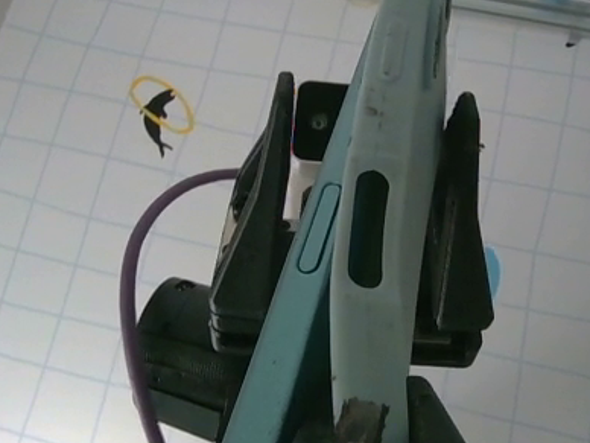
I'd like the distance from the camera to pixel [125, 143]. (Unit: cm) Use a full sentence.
The z-distance from the camera to pixel [125, 143] is 84.9 centimetres.

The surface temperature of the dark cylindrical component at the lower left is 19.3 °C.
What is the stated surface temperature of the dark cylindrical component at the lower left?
19.3 °C

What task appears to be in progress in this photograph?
A gripper appears to be grasping slim, light blue pieces between its two black jaws.

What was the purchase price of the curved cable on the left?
The price of the cable cannot be determined from the photograph.

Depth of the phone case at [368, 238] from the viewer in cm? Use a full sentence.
Looking through the camera, the phone case at [368, 238] is about 9.4 centimetres away.

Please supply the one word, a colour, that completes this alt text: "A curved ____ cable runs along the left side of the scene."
Purple

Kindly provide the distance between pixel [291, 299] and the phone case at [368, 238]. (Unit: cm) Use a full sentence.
A straight line from pixel [291, 299] to the phone case at [368, 238] would be 2.9 centimetres long.

